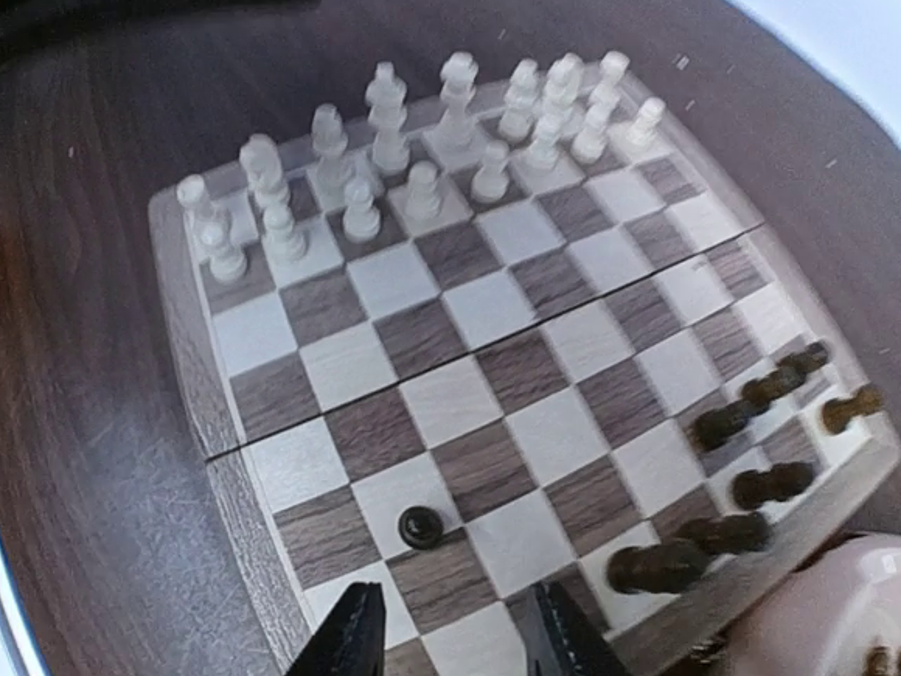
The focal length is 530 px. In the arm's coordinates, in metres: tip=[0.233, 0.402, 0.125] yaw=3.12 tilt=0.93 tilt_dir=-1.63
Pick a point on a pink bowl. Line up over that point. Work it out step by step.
Pink bowl: at (810, 595)
Where the gripper would land: (446, 604)
Offset right in the picture ≈ 0.143 m
Offset up in the picture ≈ -0.017 m
Picture right, in the arm's axes = (cos(yaw), sin(yaw)) = (cos(3.12), sin(3.12)) = (-1.000, 0.022)
Picture up, in the arm's axes = (-sin(yaw), cos(yaw)) = (-0.022, -1.000)
Move = offset right × picture right + offset up × picture up = 0.143 × (-1.000, 0.022) + (-0.017) × (-0.022, -1.000) = (-0.143, 0.020) m
Target = tip + move = (0.233, 0.402) + (-0.143, 0.020) = (0.090, 0.422) m
Distance to move = √((-0.143)² + 0.020²) = 0.144 m
Lined up before the move (within 0.02 m)? 0.144 ≥ 0.02, so no
